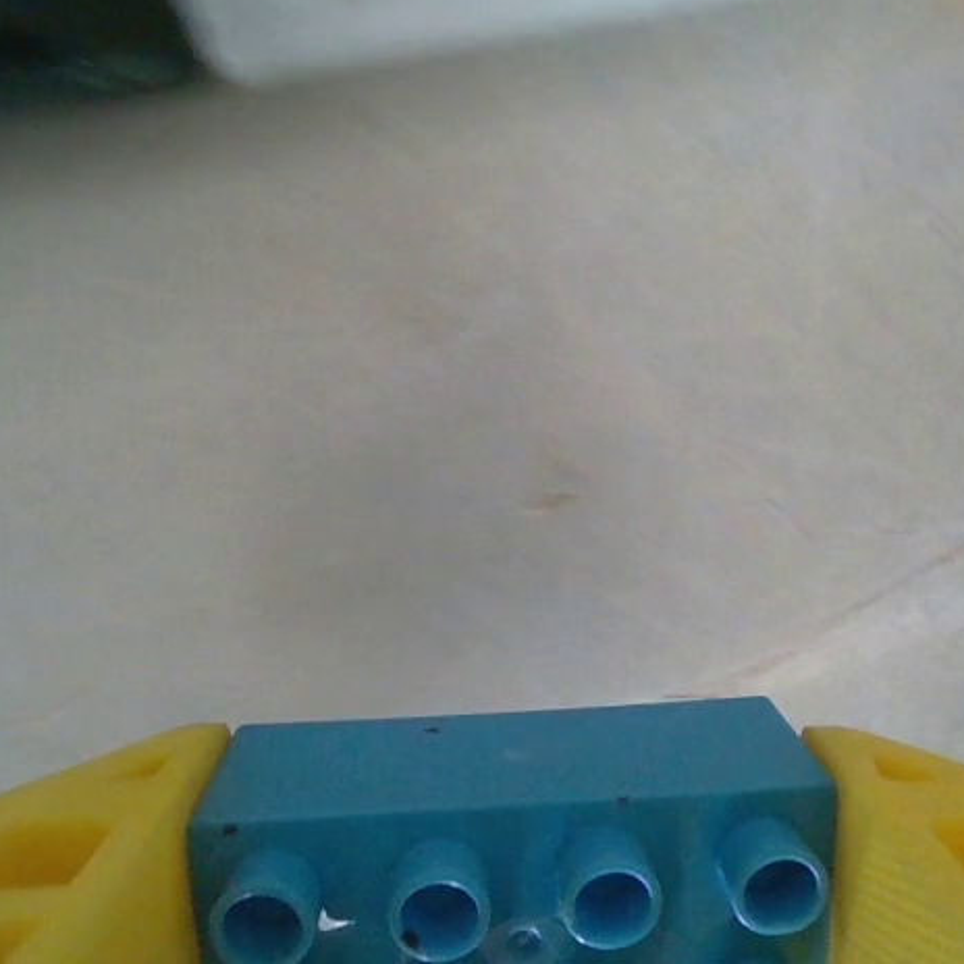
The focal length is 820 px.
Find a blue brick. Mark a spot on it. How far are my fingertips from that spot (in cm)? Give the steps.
Where the fingertips would meet: at (520, 776), depth ≈ 9.3 cm
Blue brick: at (647, 834), depth ≈ 7.6 cm
Ahead = object depth − fingertip depth = 7.6 − 9.3 = -1.7 cm
Right of the fingertips ≈ 1.2 cm
Down from the fingertips ≈ -0.1 cm
Distance = √(ahead² + right² + down²) = √((-1.7)² + 1.2² + (-0.1)²) = 2.1 cm
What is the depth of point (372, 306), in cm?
13.0
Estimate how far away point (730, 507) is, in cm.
14.0
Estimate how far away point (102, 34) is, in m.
0.088
